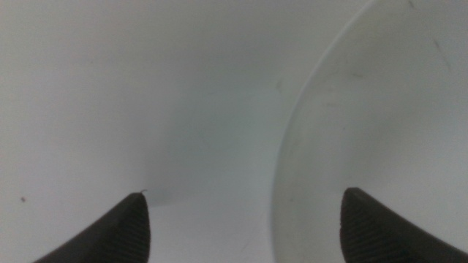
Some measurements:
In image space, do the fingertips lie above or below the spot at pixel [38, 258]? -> above
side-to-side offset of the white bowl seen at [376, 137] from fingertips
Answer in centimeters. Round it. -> 5 cm to the right
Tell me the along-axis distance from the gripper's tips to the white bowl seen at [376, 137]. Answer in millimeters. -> 26 mm
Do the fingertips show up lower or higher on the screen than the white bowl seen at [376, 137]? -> lower
